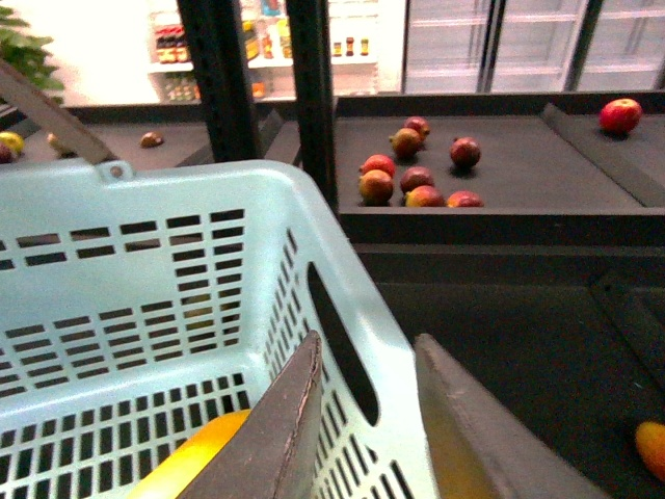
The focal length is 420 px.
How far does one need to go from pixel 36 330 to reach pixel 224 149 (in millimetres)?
481

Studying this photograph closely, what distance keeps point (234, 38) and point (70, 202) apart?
0.482 metres

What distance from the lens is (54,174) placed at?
0.821ft

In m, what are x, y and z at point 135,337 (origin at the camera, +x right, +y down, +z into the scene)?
(-0.168, 0.071, 0.351)

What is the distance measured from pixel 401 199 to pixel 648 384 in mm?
578

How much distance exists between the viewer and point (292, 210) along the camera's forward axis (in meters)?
0.290

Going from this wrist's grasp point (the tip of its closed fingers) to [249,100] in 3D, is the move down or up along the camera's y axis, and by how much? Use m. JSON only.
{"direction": "up", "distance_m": 0.286}

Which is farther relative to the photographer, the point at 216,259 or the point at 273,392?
the point at 216,259

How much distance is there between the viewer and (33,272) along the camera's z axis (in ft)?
0.905

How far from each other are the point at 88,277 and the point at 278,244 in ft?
0.448

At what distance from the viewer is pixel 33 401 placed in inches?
13.14

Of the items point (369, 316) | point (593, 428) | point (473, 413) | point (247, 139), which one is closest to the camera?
point (473, 413)

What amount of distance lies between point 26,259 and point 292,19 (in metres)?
0.480

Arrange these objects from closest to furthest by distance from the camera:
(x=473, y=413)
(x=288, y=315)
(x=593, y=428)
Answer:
(x=473, y=413)
(x=288, y=315)
(x=593, y=428)

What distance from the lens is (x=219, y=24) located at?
0.621 metres

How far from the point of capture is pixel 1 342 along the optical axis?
29.1cm

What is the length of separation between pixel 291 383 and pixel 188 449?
0.237 metres

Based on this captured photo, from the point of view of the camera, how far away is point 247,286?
1.142ft

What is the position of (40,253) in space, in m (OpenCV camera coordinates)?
(-0.193, -0.001, 0.269)

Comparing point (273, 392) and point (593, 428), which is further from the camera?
point (593, 428)

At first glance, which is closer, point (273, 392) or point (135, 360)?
point (273, 392)

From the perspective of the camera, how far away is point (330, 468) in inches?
10.23

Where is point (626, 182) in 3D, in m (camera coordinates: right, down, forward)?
(0.699, -0.172, 0.978)

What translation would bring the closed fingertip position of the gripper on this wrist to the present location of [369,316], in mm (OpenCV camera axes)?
(11, 9, 110)

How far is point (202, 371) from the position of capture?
377 millimetres

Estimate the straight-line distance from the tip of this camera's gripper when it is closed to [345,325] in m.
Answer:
0.124

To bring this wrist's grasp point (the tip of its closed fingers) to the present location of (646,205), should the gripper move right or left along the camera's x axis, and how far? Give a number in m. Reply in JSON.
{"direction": "right", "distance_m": 0.691}
